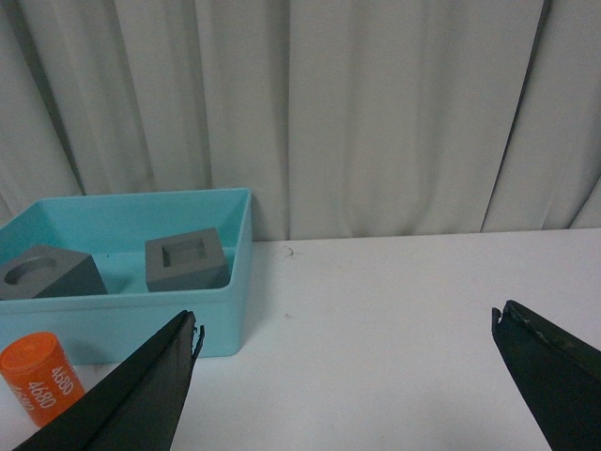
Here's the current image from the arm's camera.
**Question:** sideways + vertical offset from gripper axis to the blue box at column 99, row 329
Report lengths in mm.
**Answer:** left: 215 millimetres, down: 206 millimetres

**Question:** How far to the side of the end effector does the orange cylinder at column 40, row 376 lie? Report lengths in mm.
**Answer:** left: 232 millimetres

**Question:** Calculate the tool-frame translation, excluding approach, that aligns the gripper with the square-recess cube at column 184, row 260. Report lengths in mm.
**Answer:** left: 151 millimetres, down: 188 millimetres

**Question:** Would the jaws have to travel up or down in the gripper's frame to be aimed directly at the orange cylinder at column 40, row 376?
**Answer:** down

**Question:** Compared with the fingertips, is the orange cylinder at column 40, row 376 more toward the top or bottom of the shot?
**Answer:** bottom

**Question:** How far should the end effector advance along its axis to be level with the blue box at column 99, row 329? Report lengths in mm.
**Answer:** approximately 199 millimetres

